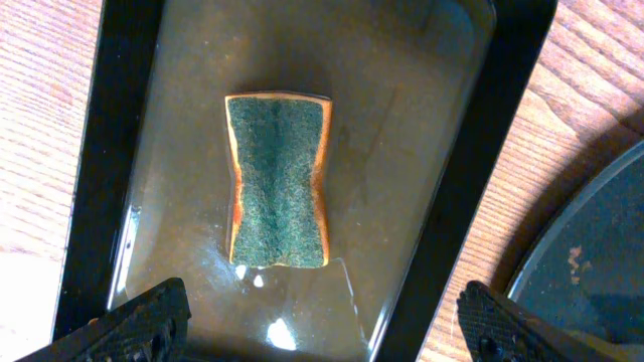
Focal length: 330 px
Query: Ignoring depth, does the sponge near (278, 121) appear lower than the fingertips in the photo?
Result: no
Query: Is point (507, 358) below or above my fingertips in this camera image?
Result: below
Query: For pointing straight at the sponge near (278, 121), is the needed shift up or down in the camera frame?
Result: up
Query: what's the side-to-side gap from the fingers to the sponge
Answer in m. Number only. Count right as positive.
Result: -0.022
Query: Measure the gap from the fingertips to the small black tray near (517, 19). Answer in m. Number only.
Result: 0.167
